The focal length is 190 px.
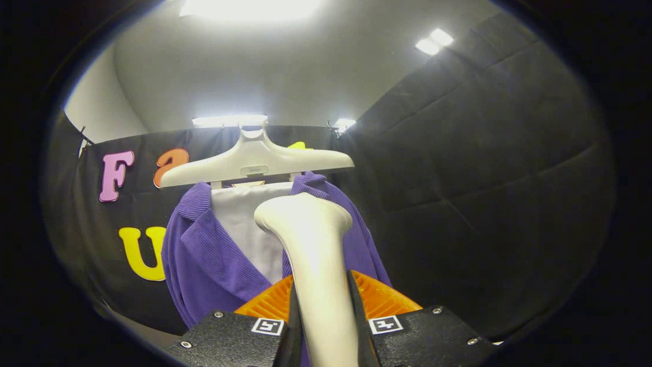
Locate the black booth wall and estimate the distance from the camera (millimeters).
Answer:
[471, 174], 434 millimeters

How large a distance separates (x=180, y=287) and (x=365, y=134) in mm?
966

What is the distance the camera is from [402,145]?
2.304 ft

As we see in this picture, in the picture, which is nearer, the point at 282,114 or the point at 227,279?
the point at 227,279

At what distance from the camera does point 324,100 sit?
2.379 m

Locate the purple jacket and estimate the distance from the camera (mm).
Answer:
(203, 262), 166 mm

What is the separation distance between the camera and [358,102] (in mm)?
2487

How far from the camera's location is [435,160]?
1.825ft

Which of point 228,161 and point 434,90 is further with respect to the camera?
point 434,90

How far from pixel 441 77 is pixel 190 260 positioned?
33.89 inches

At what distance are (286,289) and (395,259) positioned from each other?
71.2 cm

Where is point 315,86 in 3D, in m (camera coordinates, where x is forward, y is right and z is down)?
(2.068, -0.130, -1.375)

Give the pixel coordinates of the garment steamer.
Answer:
[311, 251]

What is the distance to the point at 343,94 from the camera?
2283mm

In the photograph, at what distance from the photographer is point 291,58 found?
5.093 feet

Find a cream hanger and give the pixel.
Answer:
(252, 159)

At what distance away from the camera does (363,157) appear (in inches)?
36.79

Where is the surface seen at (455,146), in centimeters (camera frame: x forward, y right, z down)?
(48.5, 39.9, -13.6)

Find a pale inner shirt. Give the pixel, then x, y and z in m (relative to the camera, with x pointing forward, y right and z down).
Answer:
(246, 227), at (0.228, -0.103, 0.065)

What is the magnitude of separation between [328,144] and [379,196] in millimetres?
544

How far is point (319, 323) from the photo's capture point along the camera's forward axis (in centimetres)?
7.9
